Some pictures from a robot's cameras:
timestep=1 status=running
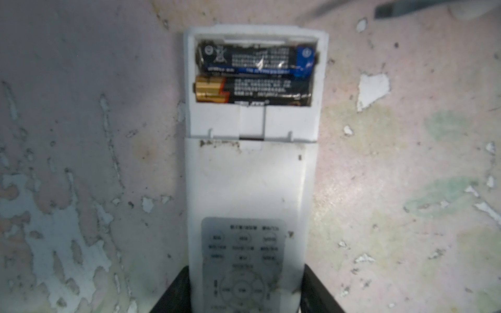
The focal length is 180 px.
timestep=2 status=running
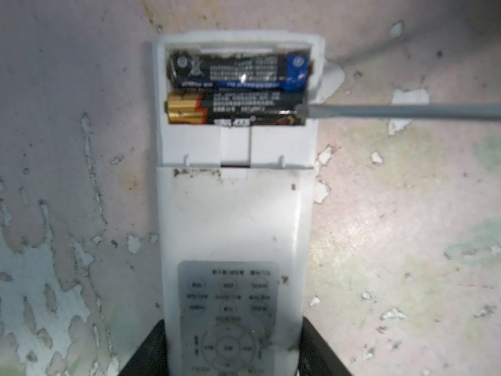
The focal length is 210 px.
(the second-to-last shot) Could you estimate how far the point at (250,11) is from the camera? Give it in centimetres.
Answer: ~7.5 cm
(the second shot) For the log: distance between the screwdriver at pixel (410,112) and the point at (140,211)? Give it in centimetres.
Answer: ~11.0 cm
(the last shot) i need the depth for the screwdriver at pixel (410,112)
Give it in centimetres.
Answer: ~8.5 cm
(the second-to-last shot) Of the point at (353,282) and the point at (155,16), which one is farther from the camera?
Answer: the point at (353,282)
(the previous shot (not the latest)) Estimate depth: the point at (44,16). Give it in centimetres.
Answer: ~7.7 cm
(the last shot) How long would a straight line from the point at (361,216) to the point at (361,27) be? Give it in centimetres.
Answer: ~6.4 cm
